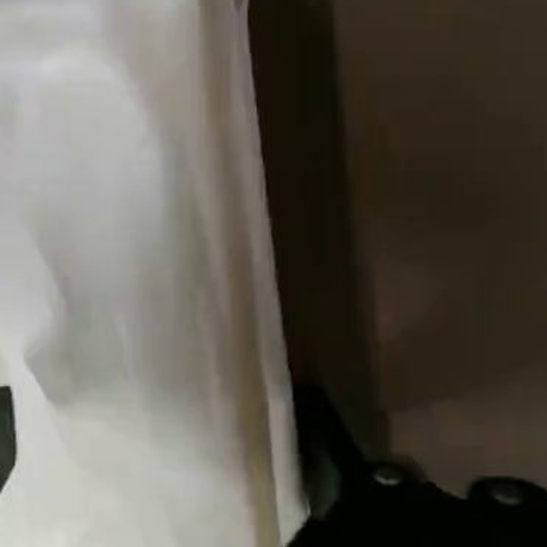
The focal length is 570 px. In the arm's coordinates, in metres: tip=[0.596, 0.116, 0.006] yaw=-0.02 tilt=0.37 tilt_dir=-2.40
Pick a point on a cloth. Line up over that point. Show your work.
Cloth: at (14, 167)
Going straight down, the gripper lands at: (159, 397)
Offset right in the picture ≈ -0.030 m
Offset up in the picture ≈ 0.066 m
Picture right, in the arm's axes = (cos(yaw), sin(yaw)) = (cos(-0.02), sin(-0.02)) = (1.000, -0.020)
Picture up, in the arm's axes = (-sin(yaw), cos(yaw)) = (0.020, 1.000)
Move = offset right × picture right + offset up × picture up = -0.030 × (1.000, -0.020) + 0.066 × (0.020, 1.000) = (-0.029, 0.067) m
New position = tip + move = (0.596, 0.116) + (-0.029, 0.067) = (0.567, 0.183) m
Distance to move = √((-0.029)² + 0.067²) = 0.073 m
Lined up before the move (within 0.02 m)? 0.073 ≥ 0.02, so no
